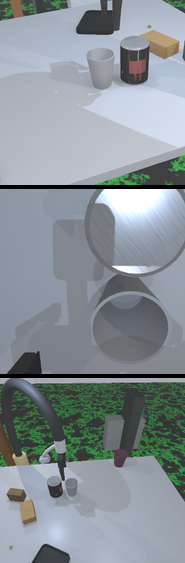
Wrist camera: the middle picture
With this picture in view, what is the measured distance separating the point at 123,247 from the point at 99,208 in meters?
0.030

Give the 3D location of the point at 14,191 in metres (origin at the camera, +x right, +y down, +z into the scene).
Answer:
(-0.088, -0.102, 0.248)

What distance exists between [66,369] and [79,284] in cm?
13.4

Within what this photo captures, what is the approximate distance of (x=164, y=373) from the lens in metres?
0.308

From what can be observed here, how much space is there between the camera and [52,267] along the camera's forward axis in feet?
0.893

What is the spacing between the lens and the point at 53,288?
281 millimetres

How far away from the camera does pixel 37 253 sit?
0.268m

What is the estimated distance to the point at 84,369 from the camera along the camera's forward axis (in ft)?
1.042

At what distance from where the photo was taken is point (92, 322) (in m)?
0.189

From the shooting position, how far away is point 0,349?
31.8 centimetres

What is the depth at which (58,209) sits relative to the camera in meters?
0.249

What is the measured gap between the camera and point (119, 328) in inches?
9.47

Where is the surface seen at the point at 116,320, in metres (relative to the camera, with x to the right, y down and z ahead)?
(0.028, 0.045, 0.252)

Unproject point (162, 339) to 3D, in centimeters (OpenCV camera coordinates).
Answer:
(6.4, 5.3, 19.4)
